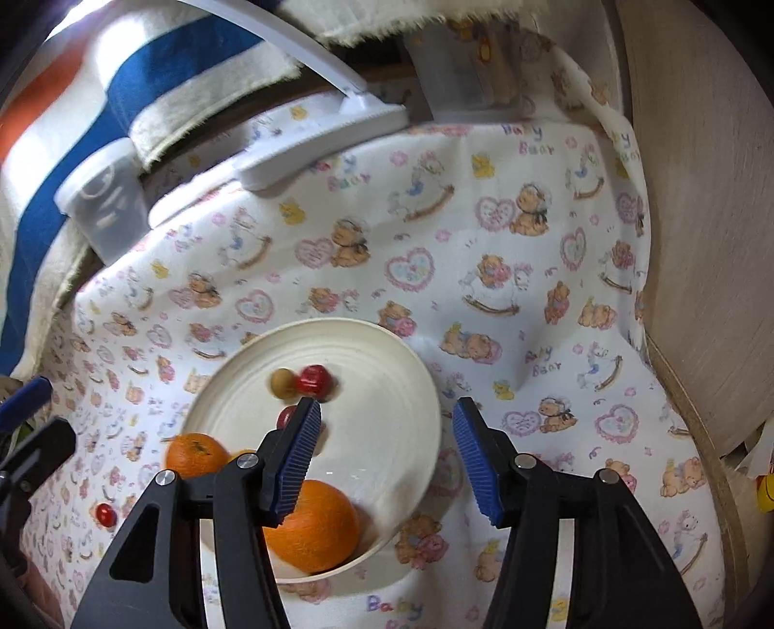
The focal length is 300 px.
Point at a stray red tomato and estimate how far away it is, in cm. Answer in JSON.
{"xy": [315, 381], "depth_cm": 19.8}
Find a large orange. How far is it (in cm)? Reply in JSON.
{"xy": [318, 536], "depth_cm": 10.2}
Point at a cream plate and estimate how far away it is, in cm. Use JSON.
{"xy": [380, 444], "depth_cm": 16.9}
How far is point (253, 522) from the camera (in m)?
0.05
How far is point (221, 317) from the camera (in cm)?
23.4
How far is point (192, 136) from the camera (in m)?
0.22
